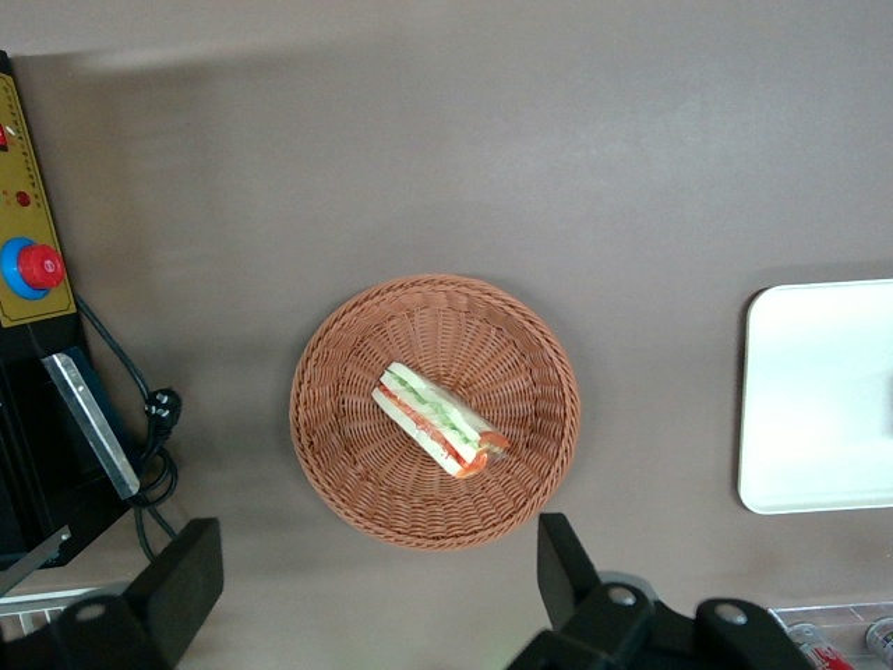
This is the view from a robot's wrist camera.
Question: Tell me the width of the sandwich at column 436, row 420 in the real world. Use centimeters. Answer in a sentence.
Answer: The span of the sandwich at column 436, row 420 from edge to edge is 5.4 centimeters.

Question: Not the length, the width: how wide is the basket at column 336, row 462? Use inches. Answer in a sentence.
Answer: The real-world width of the basket at column 336, row 462 is close to 11.5 inches.

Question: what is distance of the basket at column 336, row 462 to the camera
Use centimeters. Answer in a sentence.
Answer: From the viewpoint of this photo, the basket at column 336, row 462 is 58.2 centimeters away.

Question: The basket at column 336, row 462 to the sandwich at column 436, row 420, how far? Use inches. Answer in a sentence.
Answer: A straight line from the basket at column 336, row 462 to the sandwich at column 436, row 420 would be 5.7 inches long.

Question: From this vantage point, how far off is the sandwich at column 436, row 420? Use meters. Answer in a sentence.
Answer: The sandwich at column 436, row 420 lies at roughly 0.505 meters from the camera.

